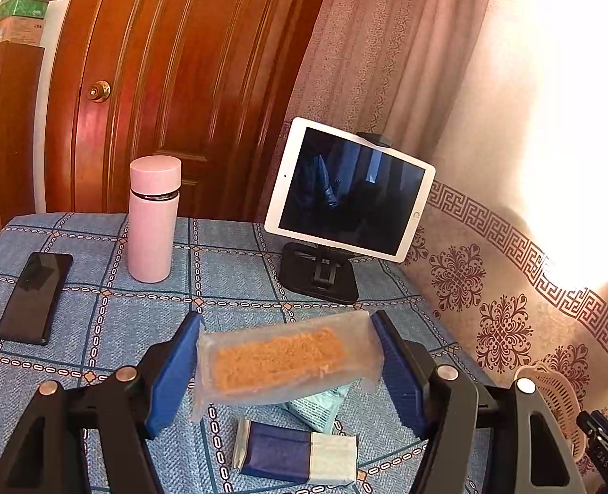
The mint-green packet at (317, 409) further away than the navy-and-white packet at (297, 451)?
Yes
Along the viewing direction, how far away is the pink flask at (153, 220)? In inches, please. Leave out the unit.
12.4
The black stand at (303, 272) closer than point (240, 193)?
Yes
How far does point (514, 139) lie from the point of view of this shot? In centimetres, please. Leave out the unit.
37.6
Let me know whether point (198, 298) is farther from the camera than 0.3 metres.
Yes
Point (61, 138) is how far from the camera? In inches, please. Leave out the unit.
25.6
